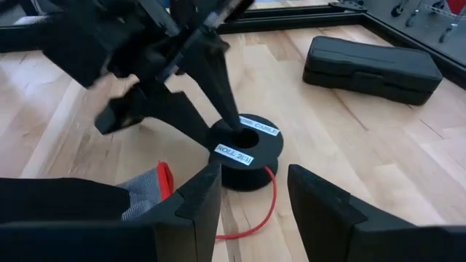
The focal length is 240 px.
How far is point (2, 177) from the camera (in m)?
0.22
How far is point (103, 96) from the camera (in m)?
0.31
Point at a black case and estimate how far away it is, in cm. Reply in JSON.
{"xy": [394, 73], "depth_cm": 28.2}
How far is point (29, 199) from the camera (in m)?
0.19
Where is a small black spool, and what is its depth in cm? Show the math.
Pixel: (255, 143)
Opposite edges: (245, 114), (245, 191)
Apparent size = 191 - 114 = 77 px
True size ≈ 7.0 cm
Distance = focal length · true size / apparent size = 240 · 7.0 / 77 = 21.8 cm
